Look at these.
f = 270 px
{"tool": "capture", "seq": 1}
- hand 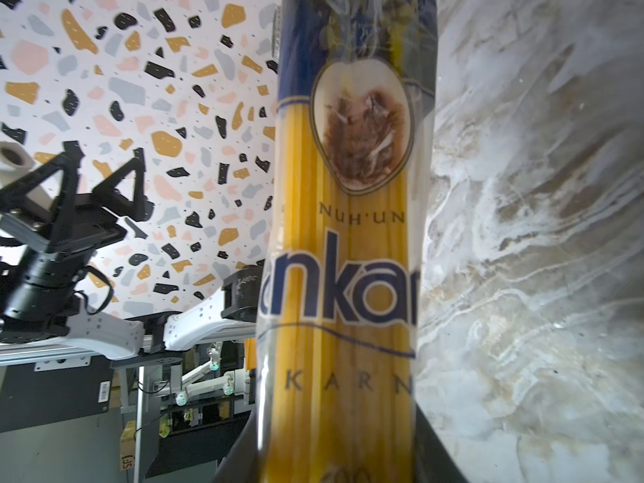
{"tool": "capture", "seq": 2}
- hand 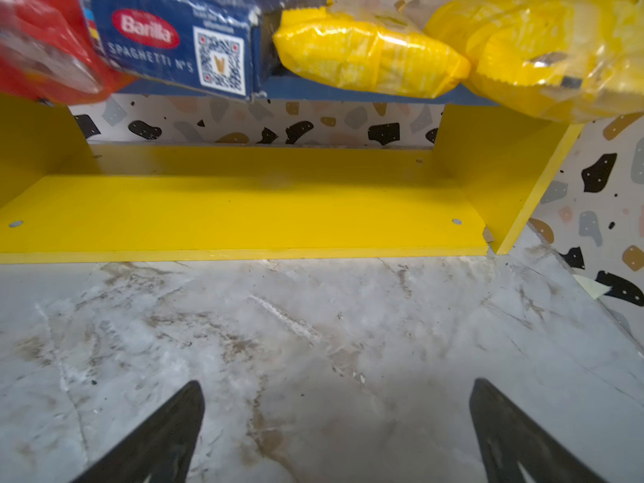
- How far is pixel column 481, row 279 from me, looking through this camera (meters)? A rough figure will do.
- From where the picture was taken, pixel column 481, row 279 is about 0.24 meters away.
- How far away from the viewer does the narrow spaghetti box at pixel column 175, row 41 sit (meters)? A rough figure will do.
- The depth at the narrow spaghetti box at pixel column 175, row 41 is 0.11 meters.
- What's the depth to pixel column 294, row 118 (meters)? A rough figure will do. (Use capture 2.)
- By my estimate, pixel column 294, row 118 is 0.46 meters from the camera.
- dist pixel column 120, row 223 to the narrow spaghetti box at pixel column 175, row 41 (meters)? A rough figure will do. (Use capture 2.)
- Straight-line distance, pixel column 120, row 223 to the narrow spaghetti box at pixel column 175, row 41: 0.21 meters.
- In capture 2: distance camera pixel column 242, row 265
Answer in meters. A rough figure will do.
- By my estimate, pixel column 242, row 265 is 0.25 meters from the camera.
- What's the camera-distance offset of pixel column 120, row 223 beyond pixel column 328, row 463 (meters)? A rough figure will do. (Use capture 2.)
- The camera's distance to pixel column 120, row 223 is greater than its distance to pixel column 328, row 463 by 0.12 meters.
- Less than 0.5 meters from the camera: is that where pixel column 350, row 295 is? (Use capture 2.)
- Yes.
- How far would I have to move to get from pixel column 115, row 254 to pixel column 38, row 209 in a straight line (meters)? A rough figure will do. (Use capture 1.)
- Taking depth into account, pixel column 115, row 254 and pixel column 38, row 209 are 0.49 meters apart.
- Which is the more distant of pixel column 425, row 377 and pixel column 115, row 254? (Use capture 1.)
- Looking at pixel column 425, row 377 and pixel column 115, row 254, the one further back is pixel column 115, row 254.
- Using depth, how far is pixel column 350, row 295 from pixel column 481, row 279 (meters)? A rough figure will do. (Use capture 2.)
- Going straight from pixel column 350, row 295 to pixel column 481, row 279 covers 0.12 meters.
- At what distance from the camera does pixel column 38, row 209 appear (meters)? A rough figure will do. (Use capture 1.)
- Pixel column 38, row 209 lies at roughly 0.28 meters from the camera.
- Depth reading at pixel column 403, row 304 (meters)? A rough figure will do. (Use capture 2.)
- The distance between the camera and pixel column 403, row 304 comes out to 0.22 meters.
